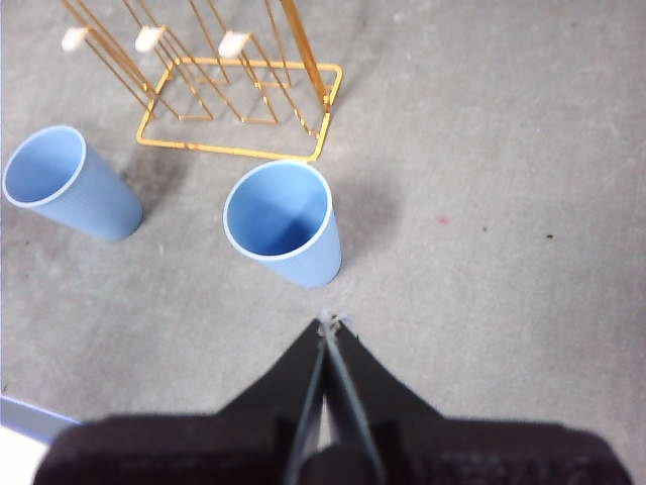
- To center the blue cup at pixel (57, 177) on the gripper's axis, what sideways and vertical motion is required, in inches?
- The sideways and vertical offset from the gripper's axis to the blue cup at pixel (57, 177) is 10.6 inches to the left and 1.3 inches down.
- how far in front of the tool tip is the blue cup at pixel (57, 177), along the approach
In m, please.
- Looks like 0.329 metres.
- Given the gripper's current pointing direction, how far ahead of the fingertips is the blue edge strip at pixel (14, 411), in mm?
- I'd say 228 millimetres.
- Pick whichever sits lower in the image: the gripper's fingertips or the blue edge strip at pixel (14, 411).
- In the image, the blue edge strip at pixel (14, 411) appears lower than the gripper's fingertips.
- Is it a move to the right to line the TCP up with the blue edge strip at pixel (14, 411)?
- No.
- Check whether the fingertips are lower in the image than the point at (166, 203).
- Yes.
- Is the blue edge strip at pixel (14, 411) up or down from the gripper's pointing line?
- For pointing at the blue edge strip at pixel (14, 411), the required vertical shift in the end effector's frame is down.
